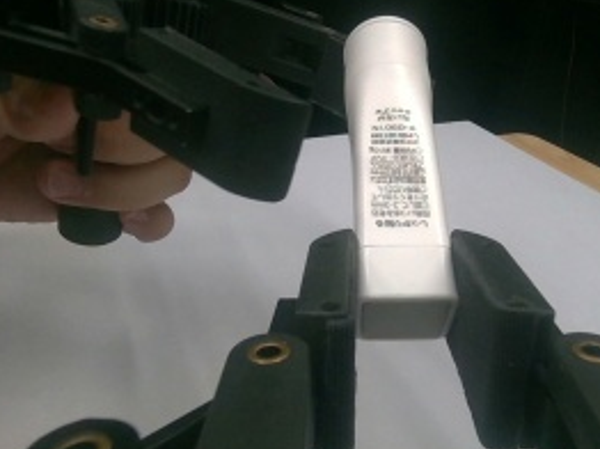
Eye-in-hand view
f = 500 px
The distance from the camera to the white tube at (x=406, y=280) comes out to 8 centimeters.
